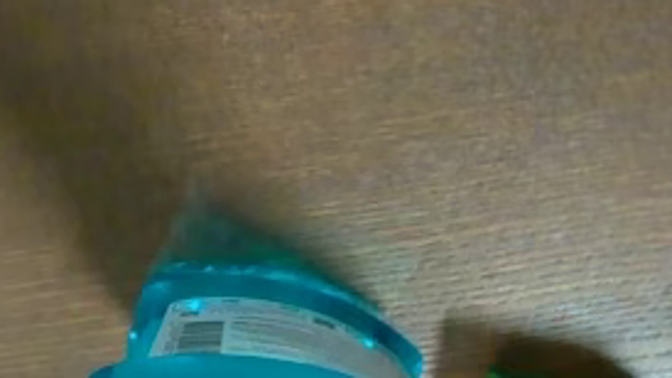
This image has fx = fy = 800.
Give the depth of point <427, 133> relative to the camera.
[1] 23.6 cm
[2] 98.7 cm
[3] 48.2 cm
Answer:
[1] 23.6 cm
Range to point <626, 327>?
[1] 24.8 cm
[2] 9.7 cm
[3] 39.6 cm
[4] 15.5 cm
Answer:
[1] 24.8 cm
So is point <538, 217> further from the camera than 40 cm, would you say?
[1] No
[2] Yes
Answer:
[1] No
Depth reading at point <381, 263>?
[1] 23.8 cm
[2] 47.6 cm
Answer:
[1] 23.8 cm
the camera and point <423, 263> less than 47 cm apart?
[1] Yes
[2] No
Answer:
[1] Yes
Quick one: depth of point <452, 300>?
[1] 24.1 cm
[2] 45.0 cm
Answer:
[1] 24.1 cm
